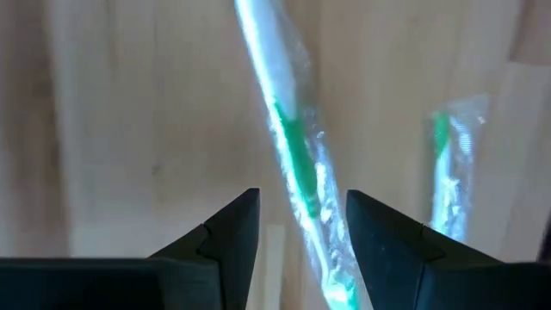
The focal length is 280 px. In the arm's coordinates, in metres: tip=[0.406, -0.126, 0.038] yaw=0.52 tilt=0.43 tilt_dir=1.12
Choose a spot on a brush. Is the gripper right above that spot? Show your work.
Brush: at (293, 164)
Spot straight below the gripper: (284, 194)
Offset right in the image ≈ 0.003 m
Offset up in the image ≈ 0.015 m
Image right, in the arm's axes = (cos(yaw), sin(yaw)) = (cos(0.52), sin(0.52)) = (0.868, 0.497)
Image up, in the arm's axes = (-sin(yaw), cos(yaw)) = (-0.497, 0.868)
Move = offset right · image right + offset up · image up = 0.003 · (0.868, 0.497) + 0.015 · (-0.497, 0.868) = (-0.005, 0.015) m
New position = tip + move = (0.406, -0.126) + (-0.005, 0.015) = (0.401, -0.111) m
Length of the move = √((-0.005)² + 0.015²) = 0.016 m
Lined up (within 0.02 m)? 0.016 < 0.02, so yes
